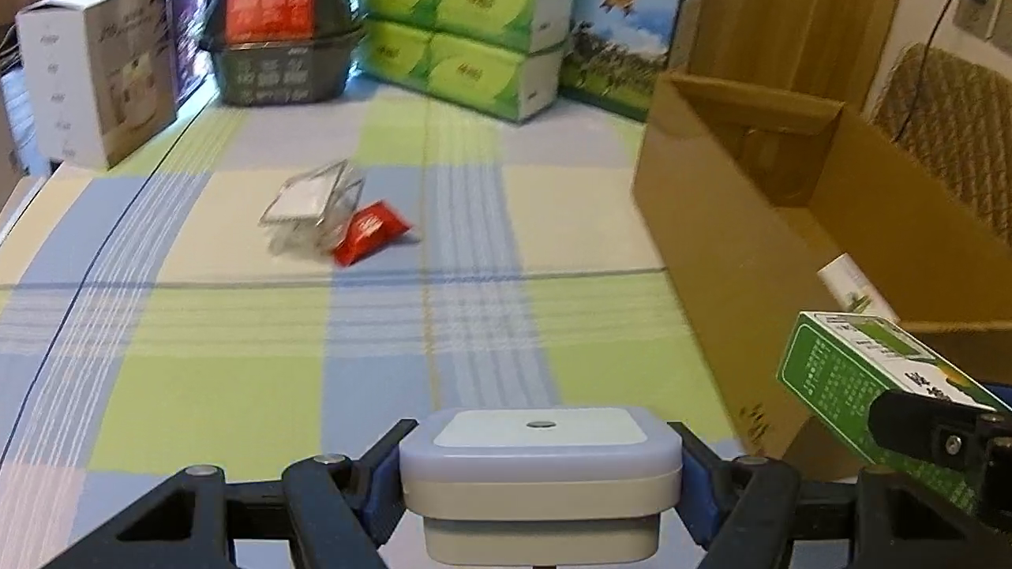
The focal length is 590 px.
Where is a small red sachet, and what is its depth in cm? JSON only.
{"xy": [369, 230], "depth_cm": 43.5}
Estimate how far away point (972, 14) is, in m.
0.70
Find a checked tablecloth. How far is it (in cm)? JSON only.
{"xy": [238, 342], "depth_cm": 35.5}
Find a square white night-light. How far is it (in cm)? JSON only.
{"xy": [540, 473], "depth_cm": 11.2}
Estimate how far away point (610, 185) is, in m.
0.58
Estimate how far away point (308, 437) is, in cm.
30.9
